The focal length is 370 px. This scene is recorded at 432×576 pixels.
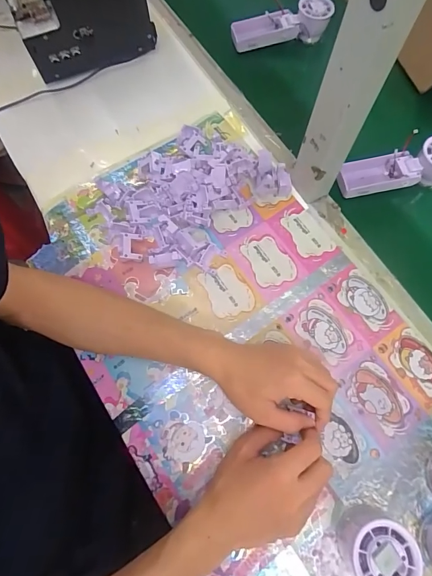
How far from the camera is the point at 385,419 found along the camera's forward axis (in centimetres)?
41.7

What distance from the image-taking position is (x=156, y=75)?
1.891 ft

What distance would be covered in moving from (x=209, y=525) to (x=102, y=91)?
603 mm

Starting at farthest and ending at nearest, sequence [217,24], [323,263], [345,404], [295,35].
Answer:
1. [217,24]
2. [295,35]
3. [323,263]
4. [345,404]

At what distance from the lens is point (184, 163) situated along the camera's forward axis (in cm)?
49.1

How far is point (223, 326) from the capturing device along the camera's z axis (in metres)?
0.451

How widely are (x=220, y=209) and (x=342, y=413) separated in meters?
0.284

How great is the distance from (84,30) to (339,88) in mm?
407

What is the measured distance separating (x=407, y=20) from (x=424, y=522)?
457mm

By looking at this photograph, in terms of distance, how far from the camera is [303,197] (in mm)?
494

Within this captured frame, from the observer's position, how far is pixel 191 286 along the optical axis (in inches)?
18.29

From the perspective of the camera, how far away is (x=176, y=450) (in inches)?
16.30

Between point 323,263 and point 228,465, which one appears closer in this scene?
point 228,465

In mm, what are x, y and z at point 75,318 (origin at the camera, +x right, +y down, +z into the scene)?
(-148, 31, 401)

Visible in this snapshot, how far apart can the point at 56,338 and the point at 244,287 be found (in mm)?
223

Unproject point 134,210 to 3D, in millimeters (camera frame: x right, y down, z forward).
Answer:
(-108, -103, 483)

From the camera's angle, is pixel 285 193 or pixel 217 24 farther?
pixel 217 24

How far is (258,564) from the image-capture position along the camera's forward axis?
383 mm

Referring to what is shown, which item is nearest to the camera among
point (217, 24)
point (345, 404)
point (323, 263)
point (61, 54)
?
point (345, 404)

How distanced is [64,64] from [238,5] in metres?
0.713

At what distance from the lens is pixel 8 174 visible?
1023 mm

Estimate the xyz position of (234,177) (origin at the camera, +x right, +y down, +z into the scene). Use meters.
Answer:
(0.025, -0.151, 0.494)

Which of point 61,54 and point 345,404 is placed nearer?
point 345,404
